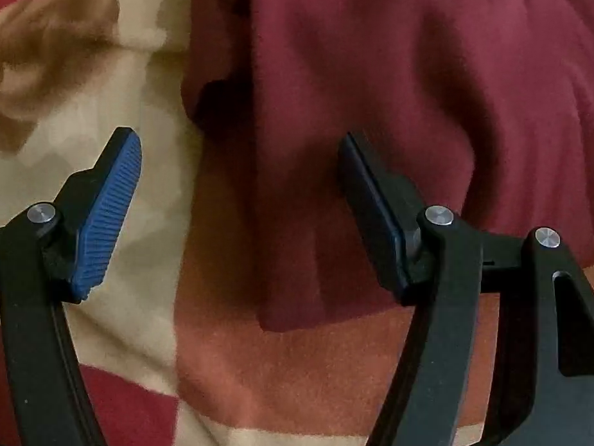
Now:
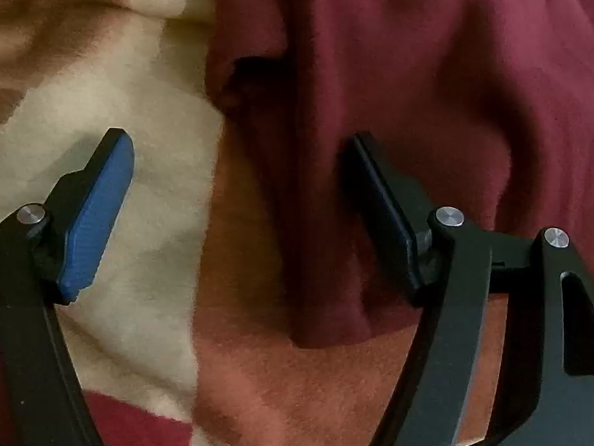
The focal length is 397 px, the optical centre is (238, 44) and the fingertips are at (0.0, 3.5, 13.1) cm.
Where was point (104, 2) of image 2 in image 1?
[99, 41]
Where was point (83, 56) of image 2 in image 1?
[84, 89]
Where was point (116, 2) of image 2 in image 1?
[109, 41]
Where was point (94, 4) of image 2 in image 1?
[91, 44]
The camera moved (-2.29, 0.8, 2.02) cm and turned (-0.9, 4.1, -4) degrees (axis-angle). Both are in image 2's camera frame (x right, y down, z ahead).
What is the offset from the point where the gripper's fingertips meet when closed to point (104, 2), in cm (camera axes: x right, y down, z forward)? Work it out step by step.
Match in image 1: (99, 41)
Lens distortion: small
Corrected for the turn = (99, 41) rotated by (0.9, -4.1, 4) degrees = (67, 24)
Disparity in x = 67 - 104 = -37 px
Pixels from centre = 67 - 238 = -171 px
Depth = (focal length · move right - pixels from centre · move ahead) / disparity = (397 · (-2.29) - (-171) · 2.02) / (-37) = (-909.13 - (-345.42)) / (-37) = -563.71 / (-37) = 15.2 cm
Right of the camera ≈ -5.4 cm
Down from the camera ≈ -1.7 cm
From the fingertips = (right, down, depth) - fingertips = (-5.4, -1.7, 15.2) - (0.0, 3.5, 13.1) = (-5.4, -5.2, 2.1) cm
Between the fingers? no
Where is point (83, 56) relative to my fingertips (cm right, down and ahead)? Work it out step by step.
Match in image 1: (84, 89)
Lens distortion: too large to triangulate
Depth by eye ≈ 13.7 cm
Right of the camera ≈ -5.6 cm
Down from the camera ≈ 0.4 cm
From the fingertips = (right, down, depth) - fingertips = (-5.6, 0.4, 13.7) - (0.0, 3.5, 13.1) = (-5.6, -3.1, 0.6) cm
Between the fingers? no
